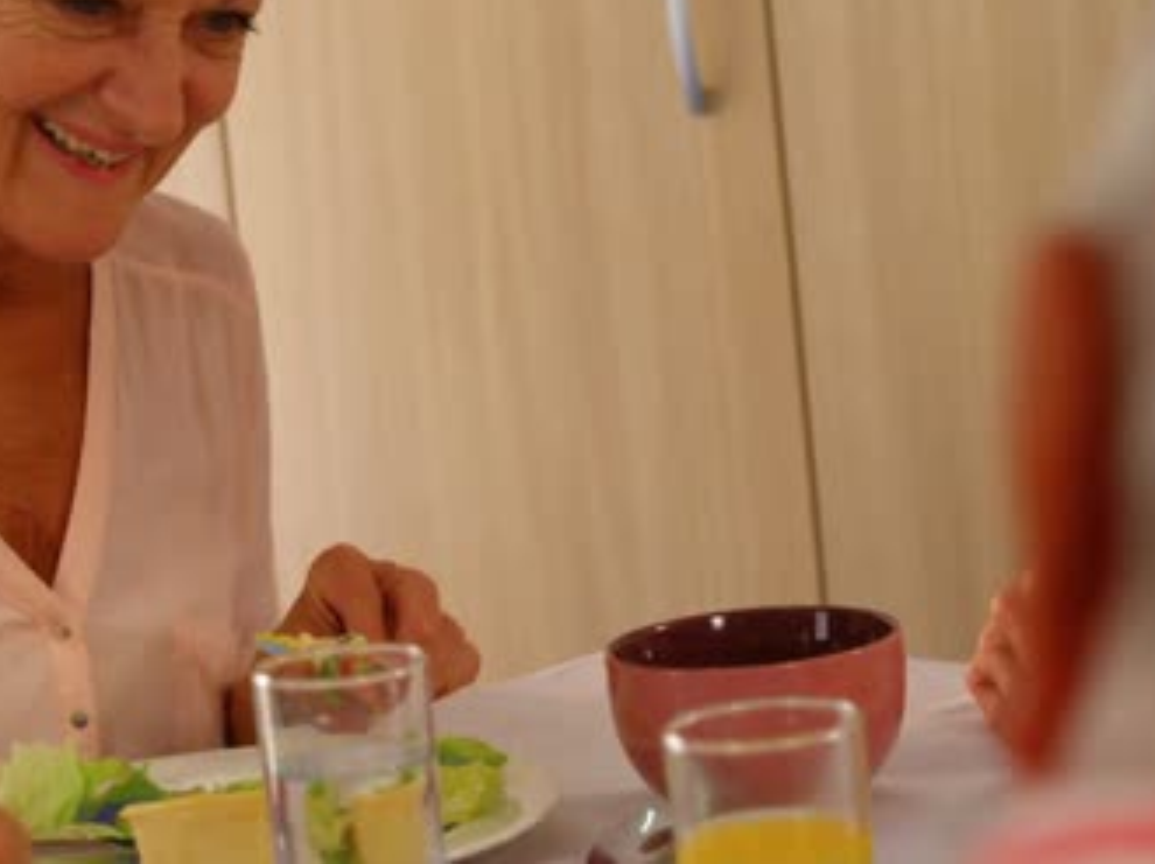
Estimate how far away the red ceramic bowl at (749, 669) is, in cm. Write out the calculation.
Edge pixels: (608, 709), (906, 677)
Actual size ≈ 13.4 cm
Size in the image = √((906 - 608)² + (709 - 677)²) = 300 px
Focal length ≈ 5930 px
Distance from the camera = focal length · actual size / size in the image = 5930 · 13.4 / 300 = 264.9 cm
